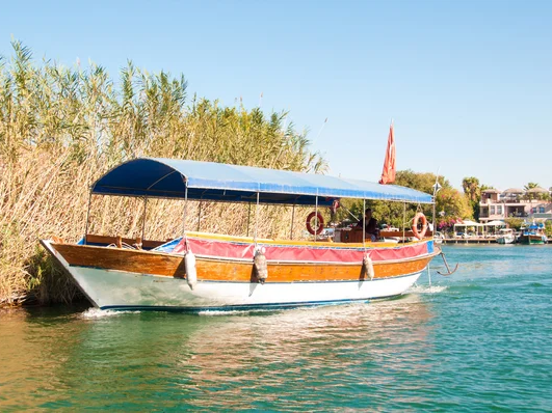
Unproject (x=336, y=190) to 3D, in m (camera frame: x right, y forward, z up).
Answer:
(1.46, 14.52, 0.39)

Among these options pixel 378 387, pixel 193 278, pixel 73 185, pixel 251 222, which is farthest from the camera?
pixel 251 222

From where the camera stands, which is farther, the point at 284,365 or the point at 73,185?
the point at 73,185

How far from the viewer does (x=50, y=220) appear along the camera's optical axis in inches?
549

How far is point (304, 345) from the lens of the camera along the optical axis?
10.6 meters

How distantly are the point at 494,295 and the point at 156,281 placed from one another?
11.4 metres

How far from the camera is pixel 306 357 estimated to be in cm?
979

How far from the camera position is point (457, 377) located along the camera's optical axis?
29.3 ft

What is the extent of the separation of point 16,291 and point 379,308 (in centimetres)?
872

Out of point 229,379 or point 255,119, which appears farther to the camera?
point 255,119

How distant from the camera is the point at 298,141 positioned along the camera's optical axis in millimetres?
24166

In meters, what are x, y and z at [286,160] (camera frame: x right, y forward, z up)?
(0.40, 23.30, 1.80)

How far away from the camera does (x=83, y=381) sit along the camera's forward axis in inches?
320

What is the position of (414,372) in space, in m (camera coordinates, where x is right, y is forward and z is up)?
(2.10, 9.12, -2.52)

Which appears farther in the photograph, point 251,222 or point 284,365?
point 251,222

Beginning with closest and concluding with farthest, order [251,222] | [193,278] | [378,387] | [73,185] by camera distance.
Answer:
[378,387] < [193,278] < [73,185] < [251,222]

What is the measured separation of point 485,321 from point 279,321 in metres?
4.77

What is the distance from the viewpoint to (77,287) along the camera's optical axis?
44.6 ft

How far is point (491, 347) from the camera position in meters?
10.9

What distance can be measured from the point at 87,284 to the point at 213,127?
10.0 metres

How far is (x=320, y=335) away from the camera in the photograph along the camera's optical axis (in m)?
11.4

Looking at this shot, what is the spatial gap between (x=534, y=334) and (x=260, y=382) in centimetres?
664

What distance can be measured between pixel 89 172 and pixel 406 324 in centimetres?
840
